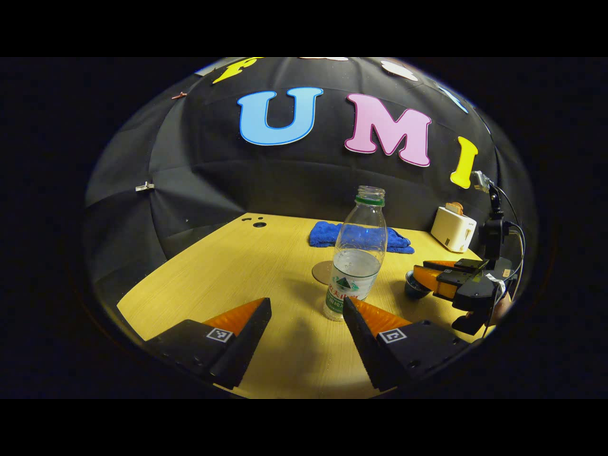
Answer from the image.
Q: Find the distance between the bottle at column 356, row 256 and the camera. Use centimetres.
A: 15.0
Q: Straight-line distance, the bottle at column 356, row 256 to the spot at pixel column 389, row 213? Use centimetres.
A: 52.9
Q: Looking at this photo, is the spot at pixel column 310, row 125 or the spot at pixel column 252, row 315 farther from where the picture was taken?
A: spot at pixel column 310, row 125
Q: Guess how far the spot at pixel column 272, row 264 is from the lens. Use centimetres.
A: 36.1
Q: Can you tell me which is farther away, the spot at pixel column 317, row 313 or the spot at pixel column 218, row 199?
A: spot at pixel column 218, row 199
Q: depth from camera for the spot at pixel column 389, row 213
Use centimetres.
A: 56.7
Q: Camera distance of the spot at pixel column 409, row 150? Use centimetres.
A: 39.4
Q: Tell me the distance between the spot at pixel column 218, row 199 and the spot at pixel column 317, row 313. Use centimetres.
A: 68.4
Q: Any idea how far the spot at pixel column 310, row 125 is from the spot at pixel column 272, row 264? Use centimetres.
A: 53.0
